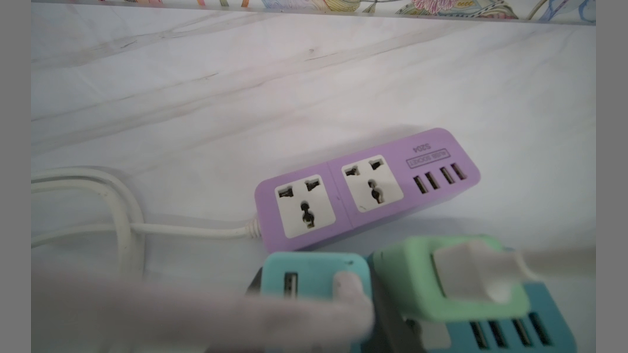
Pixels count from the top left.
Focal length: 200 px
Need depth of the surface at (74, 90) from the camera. 19 cm
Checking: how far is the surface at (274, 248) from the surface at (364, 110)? 14 cm
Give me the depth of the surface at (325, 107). 19 cm
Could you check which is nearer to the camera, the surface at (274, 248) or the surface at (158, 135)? the surface at (274, 248)
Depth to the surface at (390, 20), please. 26 cm
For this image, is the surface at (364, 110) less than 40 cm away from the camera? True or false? true
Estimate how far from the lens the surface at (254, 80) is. 20 cm
